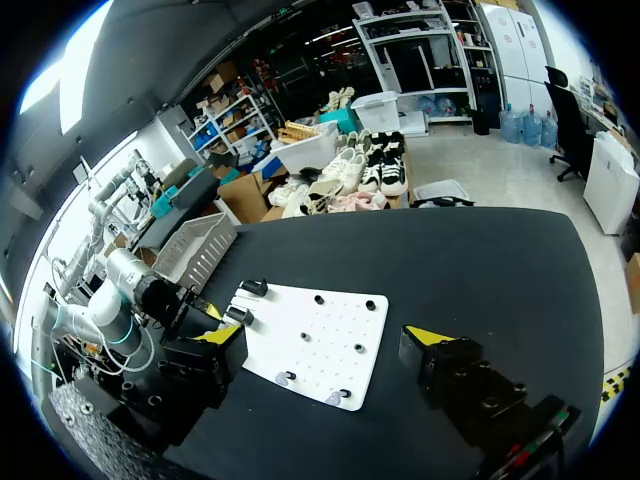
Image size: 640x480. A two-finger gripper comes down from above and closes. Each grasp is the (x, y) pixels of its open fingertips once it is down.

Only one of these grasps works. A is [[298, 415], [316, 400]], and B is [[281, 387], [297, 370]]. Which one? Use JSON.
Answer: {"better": "B", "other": "misses"}

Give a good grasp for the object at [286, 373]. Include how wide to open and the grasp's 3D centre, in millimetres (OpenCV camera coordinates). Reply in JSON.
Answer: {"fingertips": [[285, 391], [298, 368]], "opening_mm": 38, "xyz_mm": [-42, 169, 237]}

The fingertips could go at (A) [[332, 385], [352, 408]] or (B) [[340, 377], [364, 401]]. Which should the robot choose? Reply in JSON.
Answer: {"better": "A", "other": "slips"}

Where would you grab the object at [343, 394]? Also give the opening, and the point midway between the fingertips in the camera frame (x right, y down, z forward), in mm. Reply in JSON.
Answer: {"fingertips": [[329, 387], [351, 410]], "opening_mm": 41, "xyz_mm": [18, 172, 201]}

